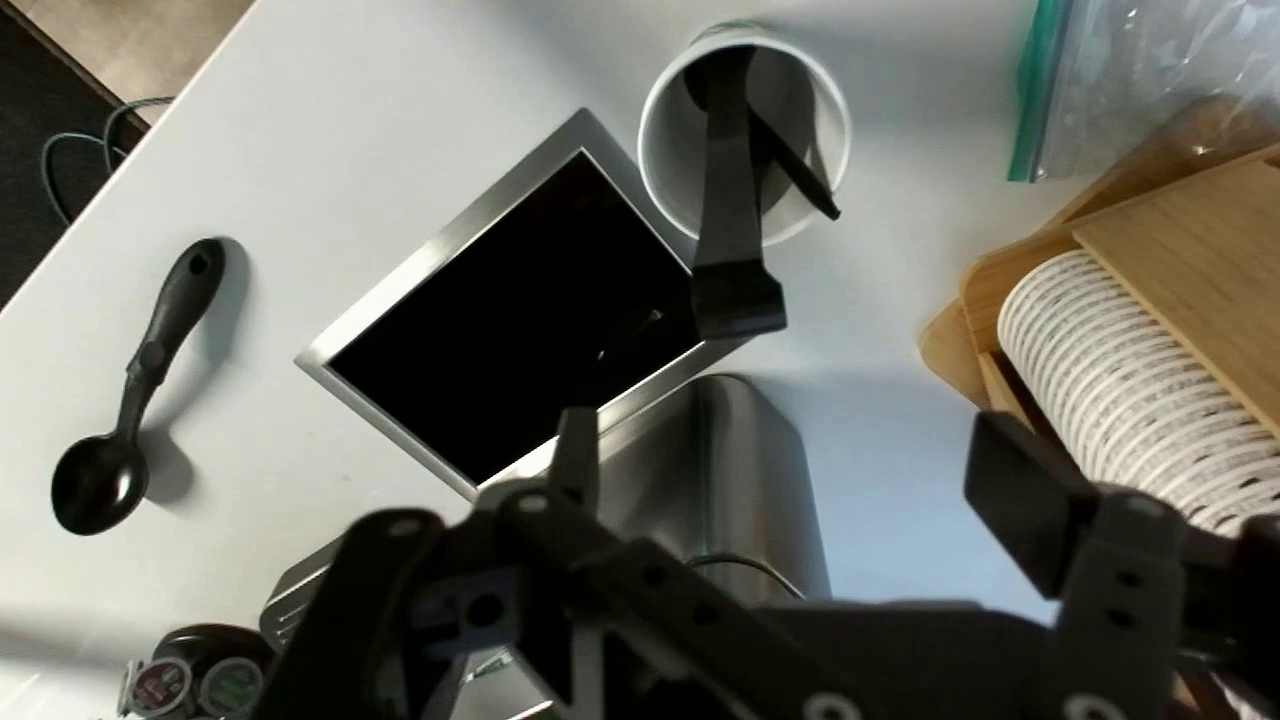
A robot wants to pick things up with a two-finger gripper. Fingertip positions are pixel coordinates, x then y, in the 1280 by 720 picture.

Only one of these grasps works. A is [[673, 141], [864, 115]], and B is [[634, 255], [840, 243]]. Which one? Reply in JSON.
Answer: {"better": "B", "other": "misses"}

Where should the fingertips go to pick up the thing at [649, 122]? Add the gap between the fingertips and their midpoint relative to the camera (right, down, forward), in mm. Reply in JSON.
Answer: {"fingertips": [[639, 253], [828, 231]], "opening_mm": 68, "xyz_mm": [31, -43, 266]}

